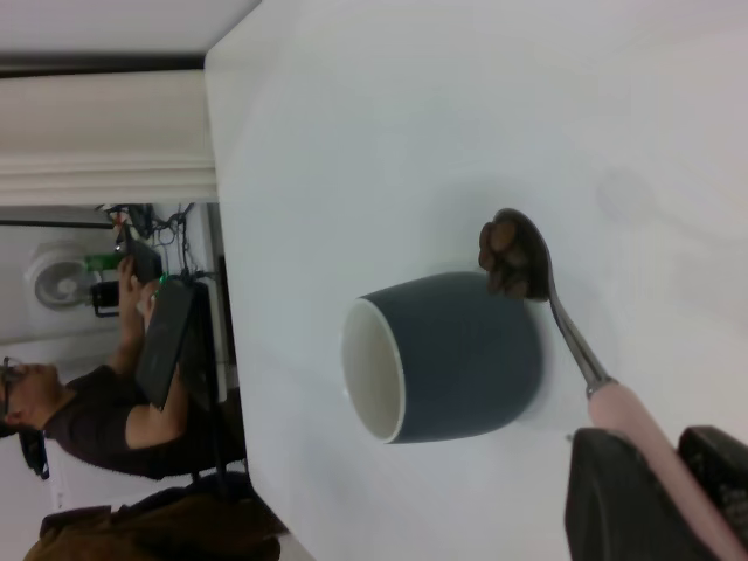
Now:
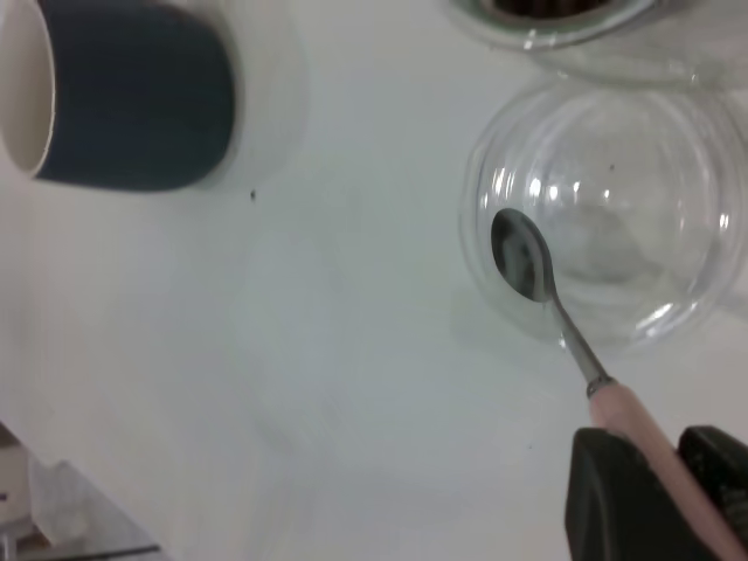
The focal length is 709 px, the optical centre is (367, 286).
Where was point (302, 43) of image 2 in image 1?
[612, 311]
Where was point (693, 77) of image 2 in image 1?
out of view
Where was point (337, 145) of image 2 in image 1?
[662, 411]
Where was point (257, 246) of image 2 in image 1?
hidden
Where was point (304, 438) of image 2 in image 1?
out of view
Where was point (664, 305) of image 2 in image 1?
out of view
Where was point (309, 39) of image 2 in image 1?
[620, 308]
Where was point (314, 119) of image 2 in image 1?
[634, 382]
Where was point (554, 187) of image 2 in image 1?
out of view
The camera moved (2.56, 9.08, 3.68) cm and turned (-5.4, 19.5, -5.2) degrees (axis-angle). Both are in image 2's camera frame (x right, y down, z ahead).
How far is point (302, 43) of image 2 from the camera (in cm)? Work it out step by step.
Match in image 1: (612, 311)
Lens distortion: small
Corrected for the turn = (612, 311) rotated by (5.4, -19.5, 5.2) degrees = (362, 254)
Disparity in y = 254 - 43 = 211 px
Pixels from centre = 254 - 286 = -32 px
Depth = (focal length * move down - pixels from centre * move ahead) / disparity = (709 * 9.08 - (-32) * 3.68) / 211 = (6437.72 - (-117.76)) / 211 = 6555.48 / 211 = 31.1 cm
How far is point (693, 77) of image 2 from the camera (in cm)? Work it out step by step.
Match in image 1: out of view, so can't triangulate
Depth: about 20.0 cm
